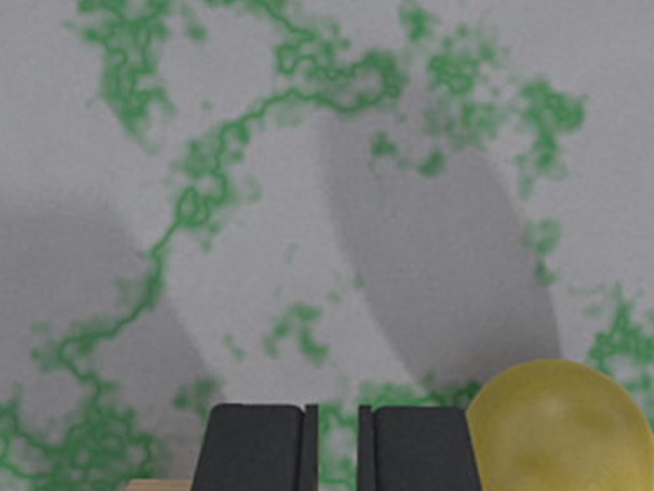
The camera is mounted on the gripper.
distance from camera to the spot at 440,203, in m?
Roughly 0.189 m.
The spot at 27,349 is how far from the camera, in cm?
I'd estimate 18.6 cm.
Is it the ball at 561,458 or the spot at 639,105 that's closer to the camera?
Closer: the ball at 561,458
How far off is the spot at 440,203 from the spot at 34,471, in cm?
Around 11.8 cm, point to point.
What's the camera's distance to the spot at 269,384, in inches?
It's about 7.4 in away.
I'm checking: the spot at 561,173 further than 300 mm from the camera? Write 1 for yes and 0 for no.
0
